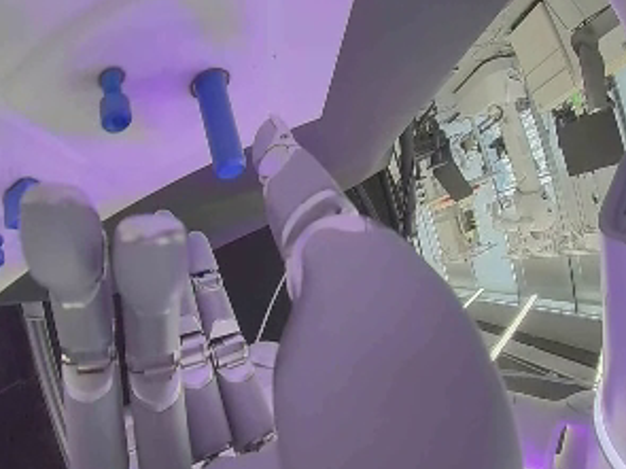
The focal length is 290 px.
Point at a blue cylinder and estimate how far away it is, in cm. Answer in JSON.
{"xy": [211, 88], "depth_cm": 12.4}
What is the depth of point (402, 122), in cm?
35.0
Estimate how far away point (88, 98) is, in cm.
10.1
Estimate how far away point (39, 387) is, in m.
0.622
